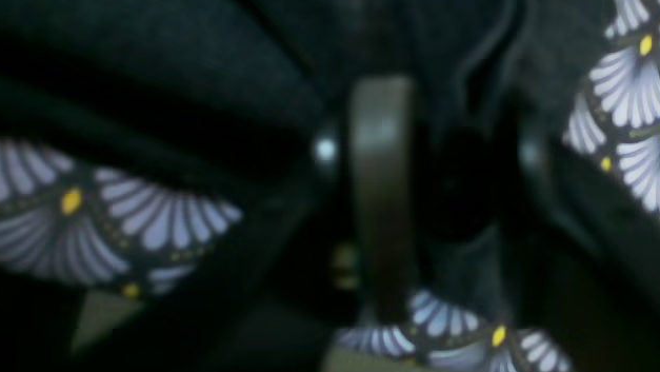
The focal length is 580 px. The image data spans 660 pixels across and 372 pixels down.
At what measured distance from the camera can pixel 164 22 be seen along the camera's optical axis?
119 mm

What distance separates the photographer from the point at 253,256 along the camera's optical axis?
79 millimetres

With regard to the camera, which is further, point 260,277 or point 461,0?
point 461,0

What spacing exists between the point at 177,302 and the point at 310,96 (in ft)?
0.202

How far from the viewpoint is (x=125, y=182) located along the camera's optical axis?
0.151 metres

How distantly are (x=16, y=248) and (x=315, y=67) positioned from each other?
84mm

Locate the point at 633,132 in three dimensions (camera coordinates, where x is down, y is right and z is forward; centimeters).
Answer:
(-1.7, 9.4, 16.4)

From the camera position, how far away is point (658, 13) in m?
0.160

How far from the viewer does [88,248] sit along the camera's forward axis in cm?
15.3

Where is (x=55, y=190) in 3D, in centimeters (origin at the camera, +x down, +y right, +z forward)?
(0.1, -6.2, 15.1)

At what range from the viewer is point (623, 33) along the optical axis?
16.0cm

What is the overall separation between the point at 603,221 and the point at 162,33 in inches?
3.49

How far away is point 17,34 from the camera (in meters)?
0.119

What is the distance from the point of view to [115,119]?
5.37 inches

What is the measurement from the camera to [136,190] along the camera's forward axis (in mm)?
152

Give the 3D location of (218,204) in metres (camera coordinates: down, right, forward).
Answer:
(0.005, -0.027, 0.154)

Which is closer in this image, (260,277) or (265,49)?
(260,277)

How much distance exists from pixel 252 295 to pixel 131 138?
0.275 feet

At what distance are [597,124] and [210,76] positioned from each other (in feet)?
0.367
